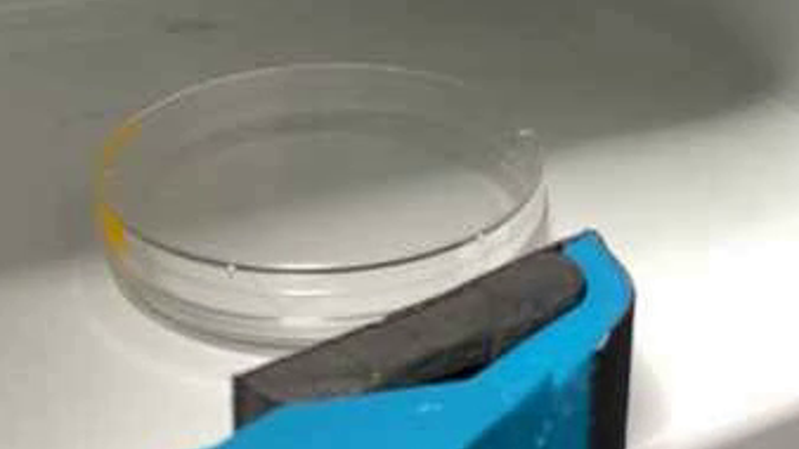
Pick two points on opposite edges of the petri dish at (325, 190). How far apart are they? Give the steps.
True span ≈ 10.1 cm
Edges: (109, 262), (513, 128)
Span in the image = √((513 - 109)² + (262 - 128)²) = 426 px
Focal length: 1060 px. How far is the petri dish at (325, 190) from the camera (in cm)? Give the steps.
Depth = focal length × true span / span in the image = 1060 × 10.1 / 426 = 25.1 cm
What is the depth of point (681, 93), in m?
0.326
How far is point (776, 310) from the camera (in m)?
0.224
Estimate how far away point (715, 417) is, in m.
0.194
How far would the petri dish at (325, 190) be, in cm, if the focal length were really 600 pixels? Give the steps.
Depth = focal length × true span / span in the image = 600 × 10.1 / 426 = 14.2 cm
